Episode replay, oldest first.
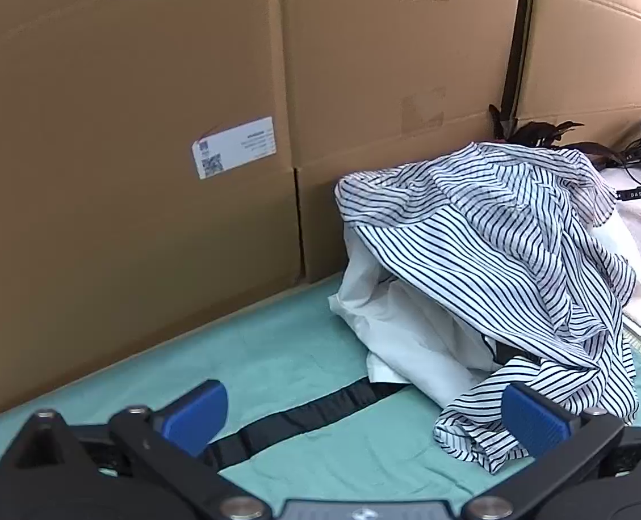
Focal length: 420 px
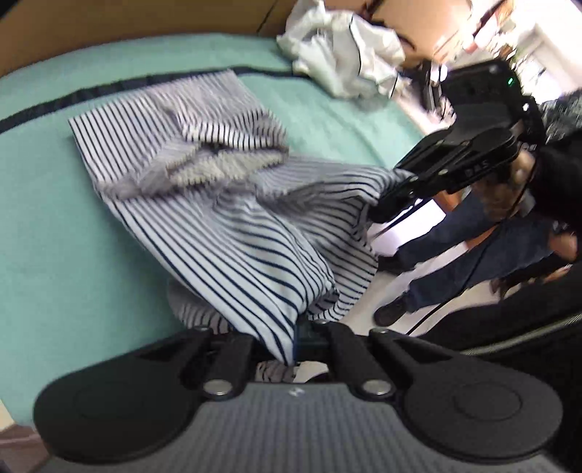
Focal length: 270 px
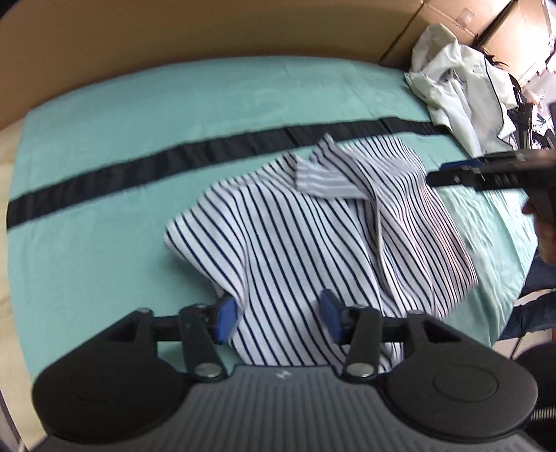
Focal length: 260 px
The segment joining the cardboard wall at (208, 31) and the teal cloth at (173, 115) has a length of 12.9cm.
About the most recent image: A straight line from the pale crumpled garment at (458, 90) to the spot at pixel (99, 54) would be 57.5cm long.
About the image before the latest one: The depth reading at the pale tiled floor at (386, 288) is 141.1cm.
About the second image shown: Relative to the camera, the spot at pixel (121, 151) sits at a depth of 24.5cm.
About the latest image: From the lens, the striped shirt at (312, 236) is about 18.8cm away.
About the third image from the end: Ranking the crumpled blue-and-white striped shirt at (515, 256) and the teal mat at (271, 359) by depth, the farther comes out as the teal mat.
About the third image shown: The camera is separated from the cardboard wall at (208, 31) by 24.4cm.
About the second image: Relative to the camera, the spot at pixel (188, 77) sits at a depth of 36.4cm.
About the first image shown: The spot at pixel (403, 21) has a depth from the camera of 39.1cm.
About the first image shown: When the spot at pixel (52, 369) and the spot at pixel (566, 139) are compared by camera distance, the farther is the spot at pixel (566, 139).
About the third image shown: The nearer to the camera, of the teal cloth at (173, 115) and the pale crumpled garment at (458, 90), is the teal cloth.
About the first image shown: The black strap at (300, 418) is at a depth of 41.1cm.
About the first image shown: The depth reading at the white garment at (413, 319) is 43.1cm.
